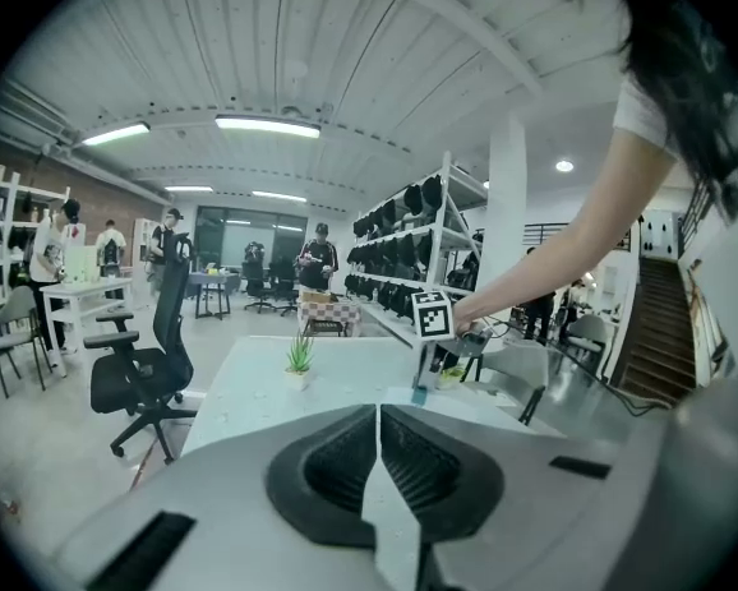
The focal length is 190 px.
How far from the camera would you say the spot at 229,391 is?
(A) 1.1 feet
(B) 0.2 feet
(C) 0.1 feet
(D) 0.5 feet

(A) 1.1 feet

distance from camera to the spot at 524,201?
(A) 2.8 feet
(B) 4.0 feet

(B) 4.0 feet

How much deeper does the spot at 291,252 sit in the image than the spot at 286,331?
(A) 3.3 feet
(B) 6.7 feet

(B) 6.7 feet

Estimate depth: the spot at 476,218.
(A) 10.2 feet
(B) 16.2 feet
(C) 25.7 feet

(B) 16.2 feet

The spot at 460,354 further away than the spot at 433,252?
(A) No
(B) Yes

(A) No

